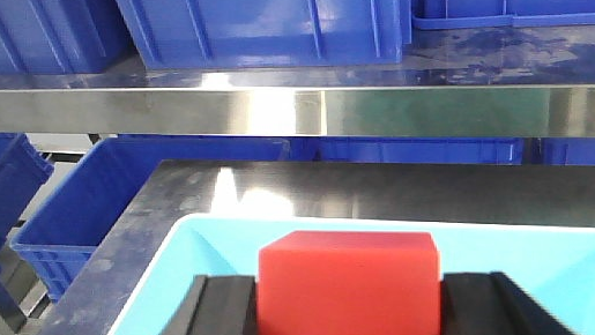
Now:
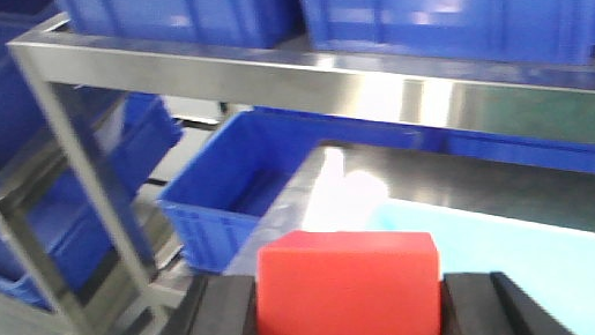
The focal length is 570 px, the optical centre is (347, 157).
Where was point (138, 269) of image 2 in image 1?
[0, 320]
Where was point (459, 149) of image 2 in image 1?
[331, 154]
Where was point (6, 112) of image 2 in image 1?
out of view
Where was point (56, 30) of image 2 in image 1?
out of view
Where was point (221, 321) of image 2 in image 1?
on the gripper
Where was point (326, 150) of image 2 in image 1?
[168, 170]
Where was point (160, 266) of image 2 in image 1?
[26, 313]
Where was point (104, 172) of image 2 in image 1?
out of view
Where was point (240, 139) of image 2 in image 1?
[107, 168]
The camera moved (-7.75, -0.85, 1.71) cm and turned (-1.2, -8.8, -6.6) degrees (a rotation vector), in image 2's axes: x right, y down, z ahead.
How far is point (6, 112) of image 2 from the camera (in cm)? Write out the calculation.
Same point in image 1: out of view, so can't triangulate
Depth by eye ≈ 110.4 cm
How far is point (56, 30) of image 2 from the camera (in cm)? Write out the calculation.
Same point in image 1: out of view, so can't triangulate
Depth by eye ≈ 78.9 cm
